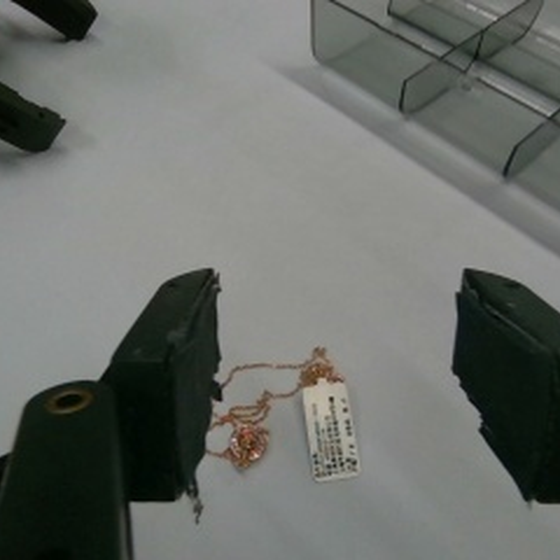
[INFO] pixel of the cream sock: Cream sock not found
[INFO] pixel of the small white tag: (330, 430)
